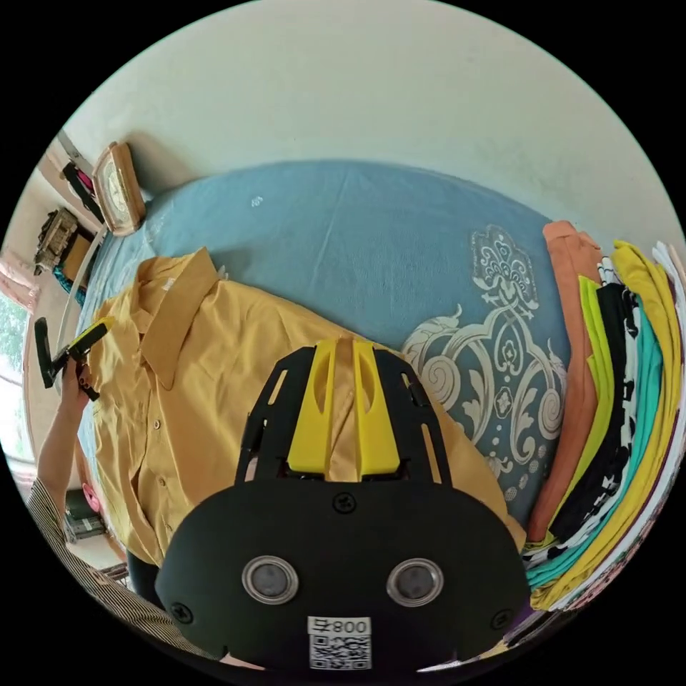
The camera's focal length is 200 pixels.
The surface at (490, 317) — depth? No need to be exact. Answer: About 19 cm.
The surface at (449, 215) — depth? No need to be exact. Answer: About 22 cm.
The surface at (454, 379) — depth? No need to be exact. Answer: About 18 cm.
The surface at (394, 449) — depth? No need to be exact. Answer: About 6 cm.
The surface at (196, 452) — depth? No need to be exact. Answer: About 19 cm.
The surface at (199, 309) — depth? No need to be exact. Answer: About 22 cm.
